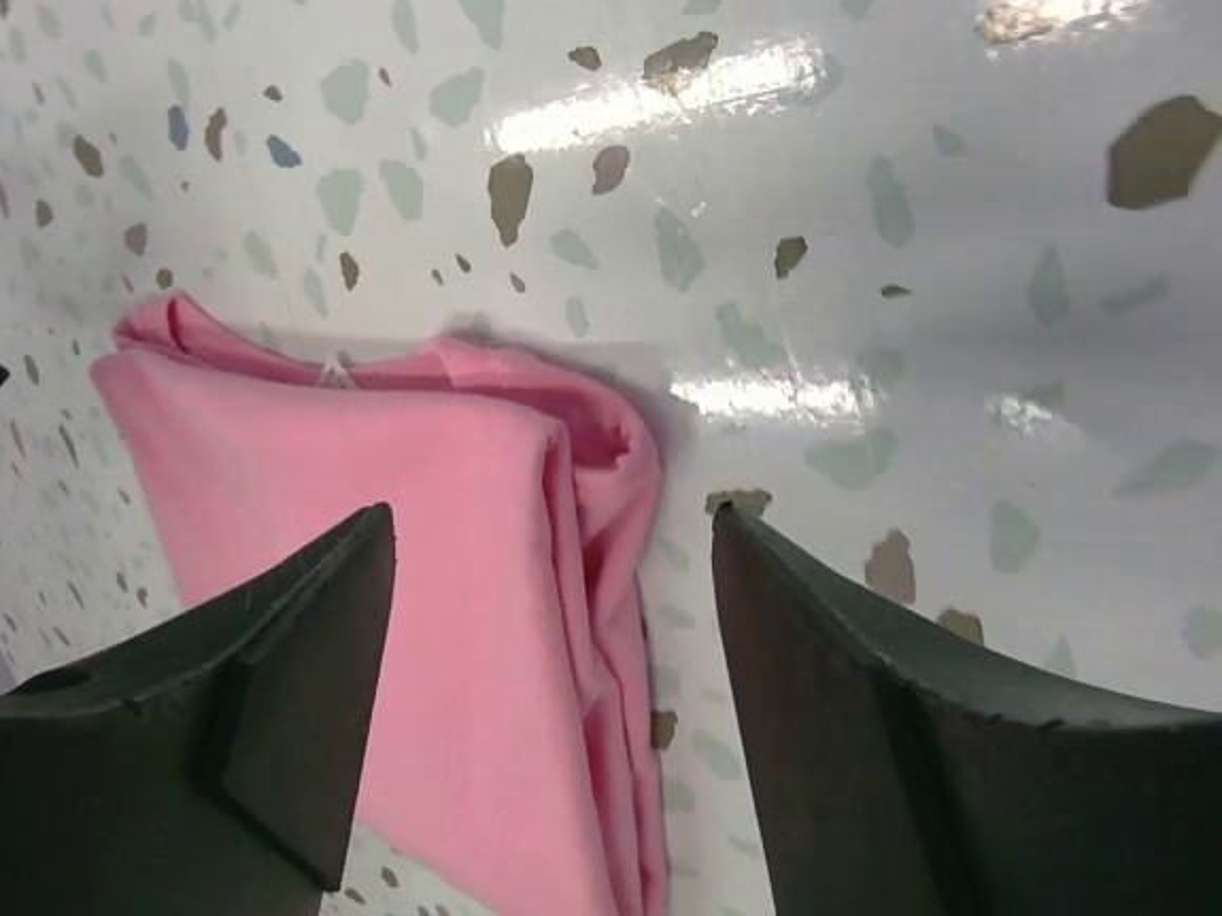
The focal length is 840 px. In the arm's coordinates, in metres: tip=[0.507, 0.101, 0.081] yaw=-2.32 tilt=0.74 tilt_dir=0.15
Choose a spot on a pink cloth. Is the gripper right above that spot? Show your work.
Pink cloth: pixel (511, 776)
Where the gripper would land: (729, 387)
Error right in the picture ~ -0.047 m
Error up in the picture ~ -0.133 m
Picture right, in the arm's axes = (cos(yaw), sin(yaw)) = (cos(-2.32), sin(-2.32)) = (-0.681, -0.732)
Picture up, in the arm's axes = (-sin(yaw), cos(yaw)) = (0.732, -0.681)
Move = error right * picture right + error up * picture up = -0.047 * (-0.681, -0.732) + (-0.133) * (0.732, -0.681) = (-0.065, 0.125) m
Goal = tip + move = (0.507, 0.101) + (-0.065, 0.125) = (0.442, 0.226) m
Length of the move = sqrt((-0.065)**2 + 0.125**2) = 0.141 m
Lined up (within 0.02 m)? 0.141 >= 0.02, so no
